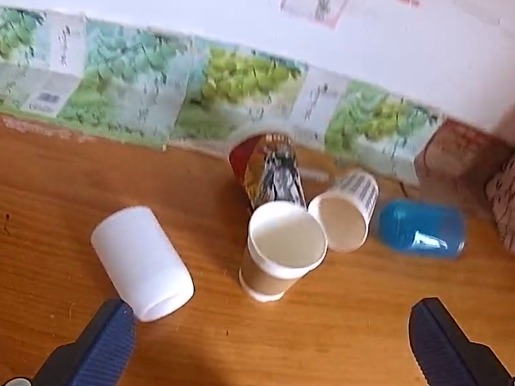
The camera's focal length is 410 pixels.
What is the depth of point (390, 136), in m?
0.588
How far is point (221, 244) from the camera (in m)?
0.424
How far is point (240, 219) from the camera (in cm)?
45.4
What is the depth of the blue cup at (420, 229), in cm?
50.1
